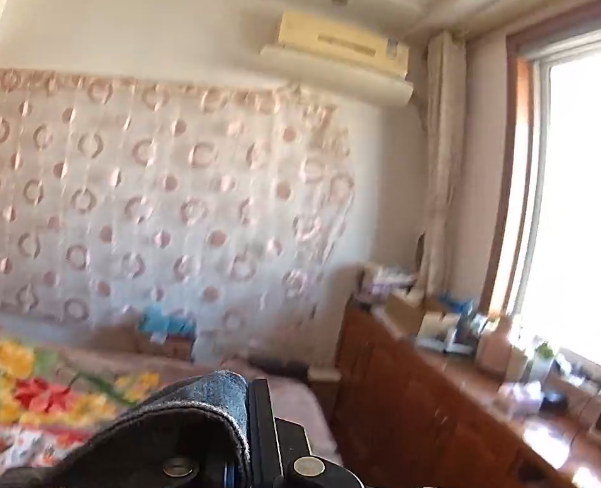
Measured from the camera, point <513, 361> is 1.23 metres away.
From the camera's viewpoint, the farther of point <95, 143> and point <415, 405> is point <95, 143>.
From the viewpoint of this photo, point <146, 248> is 1.98 metres away.
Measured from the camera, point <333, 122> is 2.12 metres away.
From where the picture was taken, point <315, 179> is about 2.12 metres away.
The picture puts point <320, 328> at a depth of 2.19 metres.
